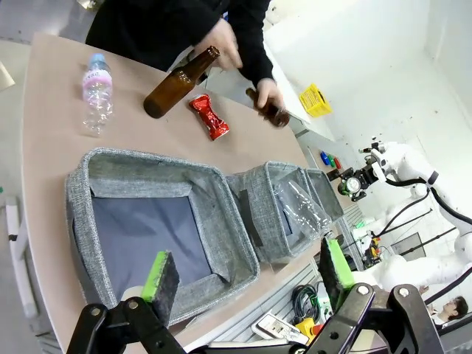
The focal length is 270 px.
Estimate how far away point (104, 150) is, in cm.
29.6
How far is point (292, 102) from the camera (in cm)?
177.5
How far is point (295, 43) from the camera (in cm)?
198.3
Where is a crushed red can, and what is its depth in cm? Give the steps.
Position in the image: (200, 103)
Endpoints: (196, 96), (222, 135)
Apparent span = sqrt((222 - 196)^2 + (135 - 96)^2) = 47 px
Actual span: about 11.9 cm
Depth = focal length * actual span / apparent span = 270 * 11.9 / 47 = 68.4 cm
